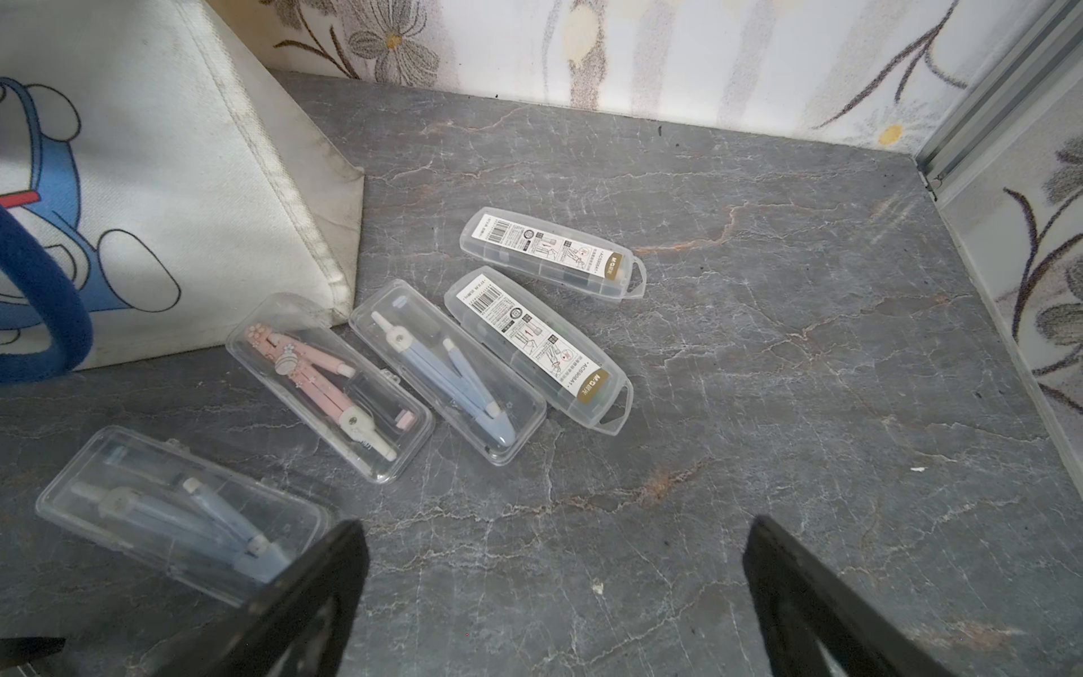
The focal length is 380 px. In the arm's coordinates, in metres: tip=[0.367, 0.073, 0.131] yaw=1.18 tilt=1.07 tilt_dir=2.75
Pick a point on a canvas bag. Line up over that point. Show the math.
Canvas bag: at (175, 147)
Going straight down, the gripper lands at: (548, 581)
Gap right in the image: about -0.185 m
Gap up in the image: about 0.160 m
Image right, in the arm's axes = (cos(yaw), sin(yaw)) = (cos(1.18), sin(1.18)) = (0.381, 0.925)
Image up, in the arm's axes = (-sin(yaw), cos(yaw)) = (-0.925, 0.381)
Move = gap right * image right + gap up * image up = -0.185 * (0.381, 0.925) + 0.160 * (-0.925, 0.381) = (-0.218, -0.110) m
New position = tip + move = (0.367, 0.073) + (-0.218, -0.110) = (0.149, -0.037) m
Length of the move = sqrt((-0.218)^2 + (-0.110)^2) = 0.244 m
Lined up to begin with (within 0.02 m)? 0.244 >= 0.02, so no
